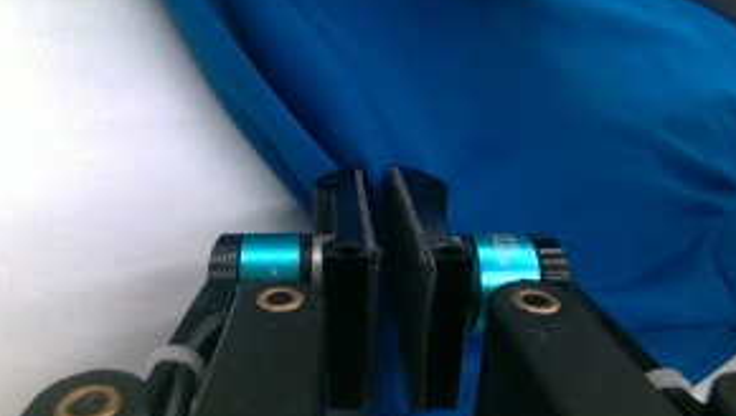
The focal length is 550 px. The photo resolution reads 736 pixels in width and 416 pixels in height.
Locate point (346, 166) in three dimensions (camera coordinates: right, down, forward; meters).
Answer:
(-0.005, -0.009, 0.120)

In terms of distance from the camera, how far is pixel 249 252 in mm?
86

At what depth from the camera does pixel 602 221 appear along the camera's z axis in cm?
16.6

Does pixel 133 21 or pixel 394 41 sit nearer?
pixel 133 21

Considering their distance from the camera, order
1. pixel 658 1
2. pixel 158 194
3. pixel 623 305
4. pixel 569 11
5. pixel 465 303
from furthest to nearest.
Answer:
1. pixel 658 1
2. pixel 569 11
3. pixel 623 305
4. pixel 158 194
5. pixel 465 303

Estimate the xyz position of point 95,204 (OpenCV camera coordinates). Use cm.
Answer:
(-5.1, -0.1, 9.9)

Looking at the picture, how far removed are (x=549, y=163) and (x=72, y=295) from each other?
131 mm

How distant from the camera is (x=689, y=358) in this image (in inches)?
6.41

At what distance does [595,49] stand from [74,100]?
6.66 inches

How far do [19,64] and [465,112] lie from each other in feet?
0.368

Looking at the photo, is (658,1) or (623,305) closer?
(623,305)

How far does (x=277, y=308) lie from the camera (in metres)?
0.071

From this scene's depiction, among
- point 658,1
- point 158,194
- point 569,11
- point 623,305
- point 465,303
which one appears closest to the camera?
point 465,303

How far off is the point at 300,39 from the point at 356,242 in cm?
6.3

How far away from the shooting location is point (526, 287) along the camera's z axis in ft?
0.259

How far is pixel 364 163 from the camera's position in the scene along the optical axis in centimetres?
12.0

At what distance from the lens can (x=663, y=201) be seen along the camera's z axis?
180mm

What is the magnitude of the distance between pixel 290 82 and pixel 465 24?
7.5cm

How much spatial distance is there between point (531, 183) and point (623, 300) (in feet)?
0.132

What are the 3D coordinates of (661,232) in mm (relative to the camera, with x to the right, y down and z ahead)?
(90, 7, 176)

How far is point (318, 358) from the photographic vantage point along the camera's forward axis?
6.3 centimetres

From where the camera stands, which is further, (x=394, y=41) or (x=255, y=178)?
(x=394, y=41)

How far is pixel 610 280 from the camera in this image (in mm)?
159
